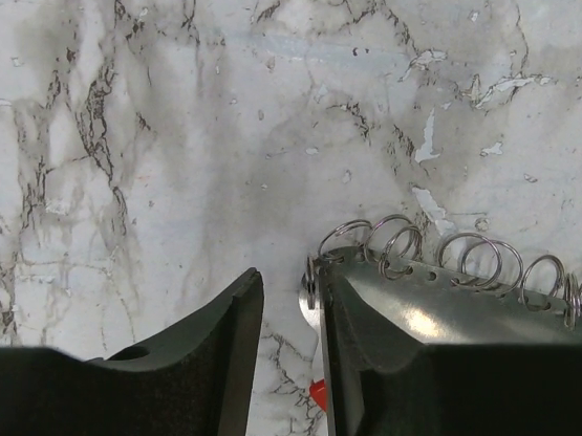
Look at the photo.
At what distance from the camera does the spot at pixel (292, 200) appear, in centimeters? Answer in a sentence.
Relative to the camera, the spot at pixel (292, 200) sits at a depth of 16.7 cm.
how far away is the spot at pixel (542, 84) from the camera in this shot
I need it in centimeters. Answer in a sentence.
Seen from the camera, the spot at pixel (542, 84) lies at a depth of 14.8 cm.
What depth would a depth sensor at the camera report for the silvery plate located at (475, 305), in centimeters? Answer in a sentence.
The estimated depth of the silvery plate located at (475, 305) from the camera is 16.7 cm.
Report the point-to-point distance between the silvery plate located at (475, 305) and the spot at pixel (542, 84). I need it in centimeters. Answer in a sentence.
The silvery plate located at (475, 305) and the spot at pixel (542, 84) are 9.0 cm apart.
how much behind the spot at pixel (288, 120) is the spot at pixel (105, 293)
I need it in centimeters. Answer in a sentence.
The spot at pixel (105, 293) is more remote from the camera than the spot at pixel (288, 120) by 2.4 cm.
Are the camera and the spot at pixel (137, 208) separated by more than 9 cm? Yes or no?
Yes
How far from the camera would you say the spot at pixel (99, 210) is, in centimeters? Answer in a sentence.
The z-distance from the camera to the spot at pixel (99, 210) is 17.5 cm.
